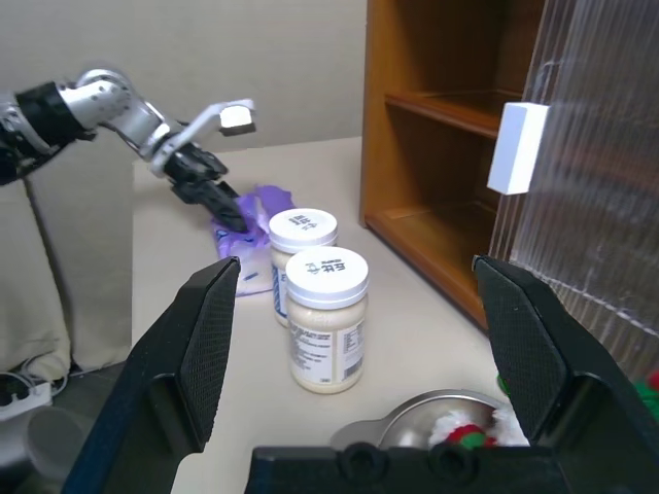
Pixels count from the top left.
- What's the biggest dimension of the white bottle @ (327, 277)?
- Physically, the white bottle @ (327, 277) is about 9.6 centimetres in length.
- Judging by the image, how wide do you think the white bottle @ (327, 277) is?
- The real-world width of the white bottle @ (327, 277) is close to 4.7 centimetres.
